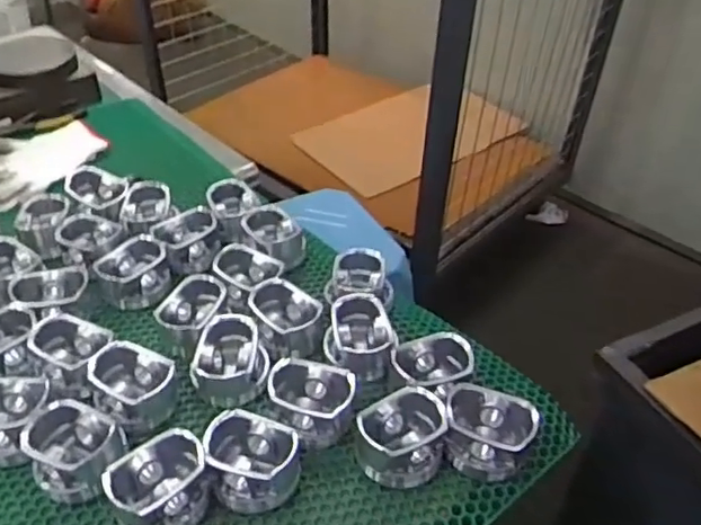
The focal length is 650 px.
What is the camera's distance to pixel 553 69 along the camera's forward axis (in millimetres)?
1446

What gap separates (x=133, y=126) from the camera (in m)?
1.031

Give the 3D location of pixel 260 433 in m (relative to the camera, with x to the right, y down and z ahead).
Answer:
(-0.076, 0.145, 0.552)

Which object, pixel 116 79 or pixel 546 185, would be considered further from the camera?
pixel 546 185

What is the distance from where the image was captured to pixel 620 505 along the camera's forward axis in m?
0.747

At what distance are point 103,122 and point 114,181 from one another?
0.797 feet

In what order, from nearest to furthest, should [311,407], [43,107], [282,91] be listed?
[311,407] → [43,107] → [282,91]

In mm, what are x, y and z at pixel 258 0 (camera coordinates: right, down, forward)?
(-329, -938, 2337)

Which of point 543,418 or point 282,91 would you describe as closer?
point 543,418

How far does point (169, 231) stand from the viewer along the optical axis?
782 millimetres

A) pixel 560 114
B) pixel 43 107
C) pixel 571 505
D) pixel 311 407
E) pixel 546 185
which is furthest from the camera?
pixel 546 185

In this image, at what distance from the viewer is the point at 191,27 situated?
1935 mm

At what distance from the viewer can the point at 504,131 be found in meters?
1.428

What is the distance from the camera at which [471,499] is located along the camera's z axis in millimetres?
548

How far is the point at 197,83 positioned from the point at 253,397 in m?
1.606

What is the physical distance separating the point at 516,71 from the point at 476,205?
1.080 ft

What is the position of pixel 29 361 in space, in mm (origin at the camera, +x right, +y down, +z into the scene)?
(-311, 96, 633)

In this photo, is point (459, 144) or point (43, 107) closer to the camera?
point (43, 107)

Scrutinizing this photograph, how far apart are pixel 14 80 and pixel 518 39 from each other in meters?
0.905

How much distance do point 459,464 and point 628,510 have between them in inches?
11.94

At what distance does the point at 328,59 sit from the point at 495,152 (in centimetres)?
104.5

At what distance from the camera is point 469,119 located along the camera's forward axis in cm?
129.3

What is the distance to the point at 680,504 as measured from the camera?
2.139ft
